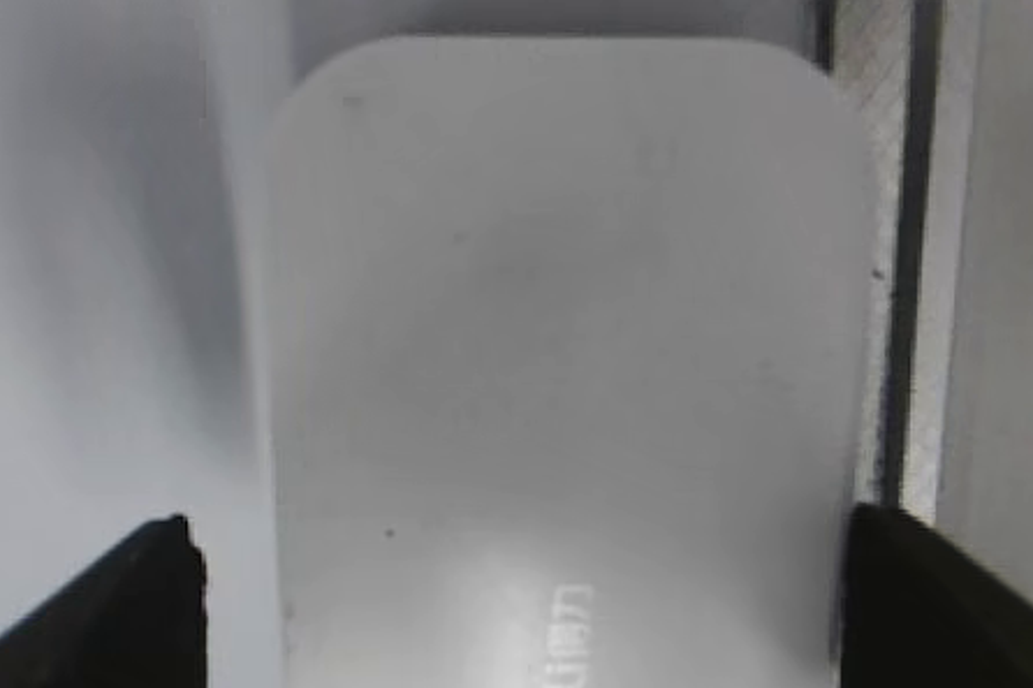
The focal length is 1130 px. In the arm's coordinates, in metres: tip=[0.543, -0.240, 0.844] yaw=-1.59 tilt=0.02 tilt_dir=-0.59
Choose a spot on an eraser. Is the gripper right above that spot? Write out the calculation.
Eraser: at (554, 346)
Going straight down, the gripper lands at: (520, 558)
Error right in the image ≈ 0.004 m
Error up in the image ≈ 0.023 m
Image right, in the arm's axes = (cos(yaw), sin(yaw)) = (cos(-1.59), sin(-1.59)) = (-0.019, -1.000)
Image up, in the arm's axes = (-sin(yaw), cos(yaw)) = (1.000, -0.019)
Move = error right × image right + error up × image up = 0.004 × (-0.019, -1.000) + 0.023 × (1.000, -0.019) = (0.023, -0.004) m
Target = tip + move = (0.543, -0.240) + (0.023, -0.004) = (0.566, -0.244) m
Distance to move = √(0.023² + (-0.004)²) = 0.023 m
Lined up (within 0.02 m)? 0.023 ≥ 0.02, so no
